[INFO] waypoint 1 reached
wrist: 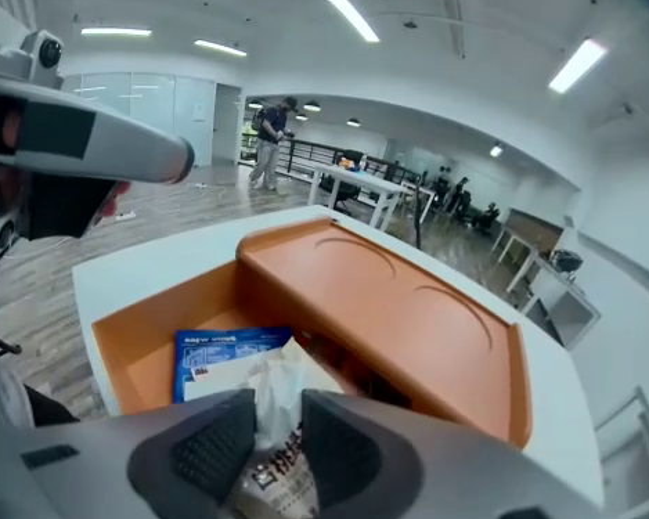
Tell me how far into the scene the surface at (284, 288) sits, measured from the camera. 14.1 cm.
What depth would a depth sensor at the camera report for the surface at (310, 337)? 14.3 cm.
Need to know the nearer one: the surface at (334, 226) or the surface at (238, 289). The surface at (238, 289).
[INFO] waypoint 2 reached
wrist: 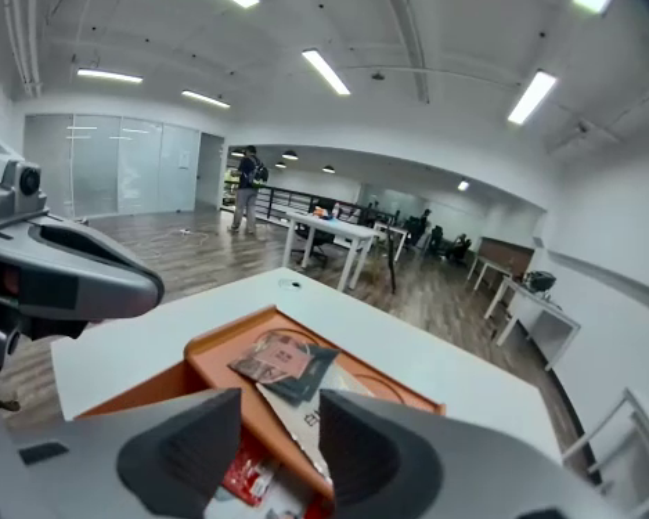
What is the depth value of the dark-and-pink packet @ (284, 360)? 17.8 cm.
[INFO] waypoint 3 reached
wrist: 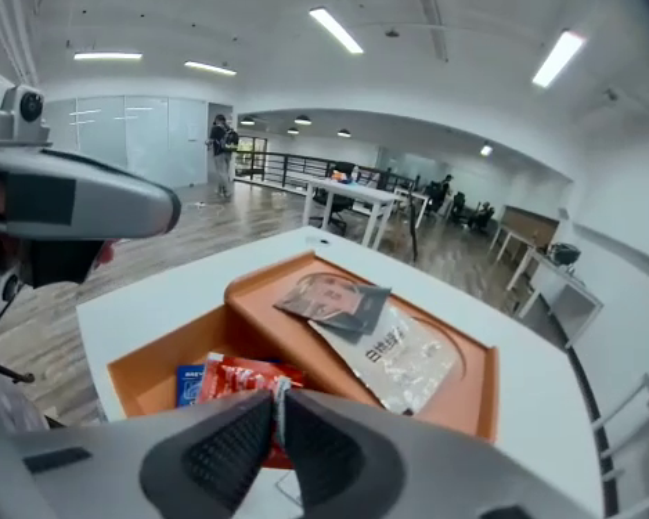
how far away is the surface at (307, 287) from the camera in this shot 19.9 cm.
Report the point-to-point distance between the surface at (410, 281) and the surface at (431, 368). 32.7 cm.
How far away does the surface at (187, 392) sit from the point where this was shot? 12.5 cm.
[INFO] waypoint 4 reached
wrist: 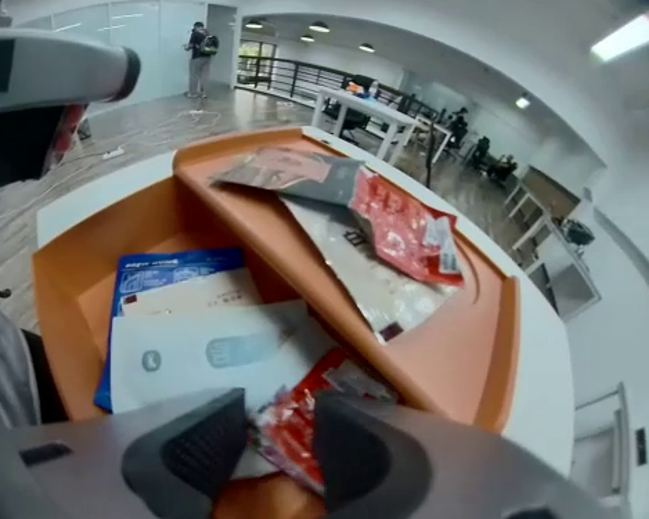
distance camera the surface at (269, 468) 7.1 cm.
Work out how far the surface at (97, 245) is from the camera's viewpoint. 9.3 cm.
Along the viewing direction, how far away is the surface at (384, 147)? 174.5 cm.
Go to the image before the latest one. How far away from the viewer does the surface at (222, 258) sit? 36.9 cm.
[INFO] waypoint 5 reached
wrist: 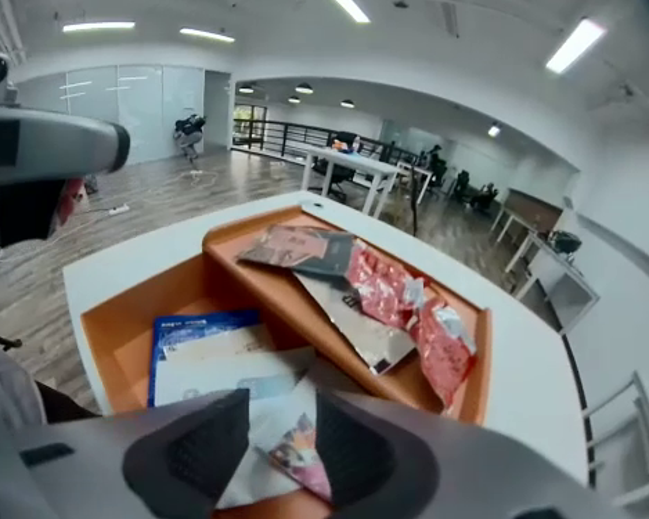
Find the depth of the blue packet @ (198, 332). 14.6 cm.
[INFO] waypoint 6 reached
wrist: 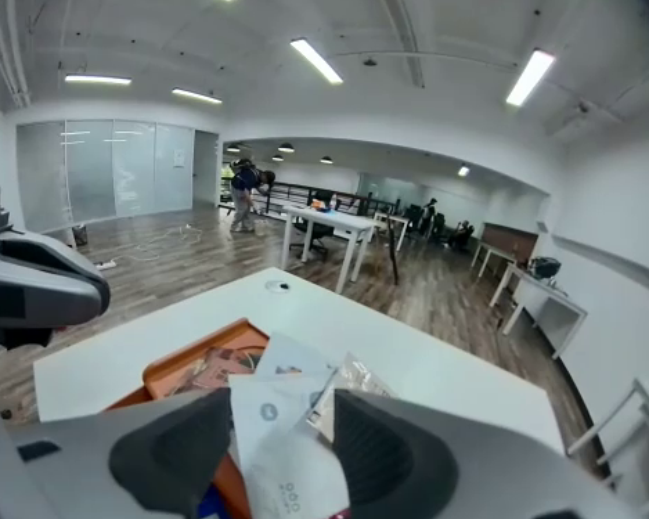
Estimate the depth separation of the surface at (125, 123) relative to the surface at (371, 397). 275.7 cm.
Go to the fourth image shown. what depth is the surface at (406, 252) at 10.4 cm.
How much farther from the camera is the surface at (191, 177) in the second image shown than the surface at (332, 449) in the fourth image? 456.9 cm.
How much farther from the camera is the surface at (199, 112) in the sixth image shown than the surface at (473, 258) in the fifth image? 146.2 cm.
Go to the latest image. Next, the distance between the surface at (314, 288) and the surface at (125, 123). 555.9 cm.
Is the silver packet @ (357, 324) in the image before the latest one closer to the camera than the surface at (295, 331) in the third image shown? Yes.
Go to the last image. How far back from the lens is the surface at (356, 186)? 532.1 cm.
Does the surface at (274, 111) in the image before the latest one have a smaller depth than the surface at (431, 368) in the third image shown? No.
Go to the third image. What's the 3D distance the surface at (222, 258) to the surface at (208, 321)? 23.7 cm.
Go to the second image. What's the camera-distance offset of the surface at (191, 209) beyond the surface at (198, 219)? 75.3 cm.
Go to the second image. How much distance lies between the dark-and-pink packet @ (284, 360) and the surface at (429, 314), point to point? 273.4 cm.
